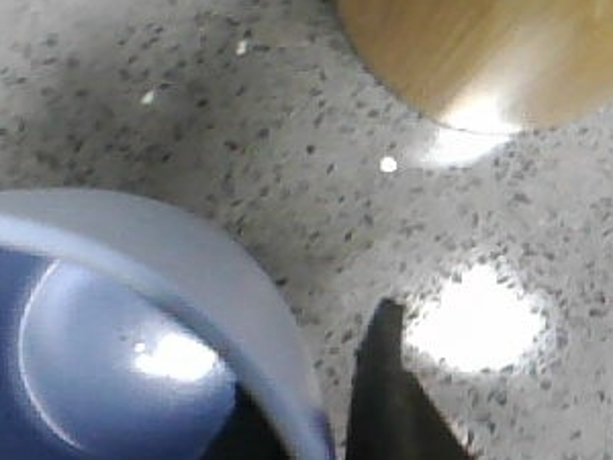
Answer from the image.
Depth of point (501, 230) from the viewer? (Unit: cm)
~22.7 cm
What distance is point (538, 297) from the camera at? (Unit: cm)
~22.7 cm
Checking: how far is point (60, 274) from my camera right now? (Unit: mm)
~198 mm
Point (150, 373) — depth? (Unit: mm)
~203 mm
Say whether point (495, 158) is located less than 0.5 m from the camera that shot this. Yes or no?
yes
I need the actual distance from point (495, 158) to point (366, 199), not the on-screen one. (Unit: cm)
~3.1 cm
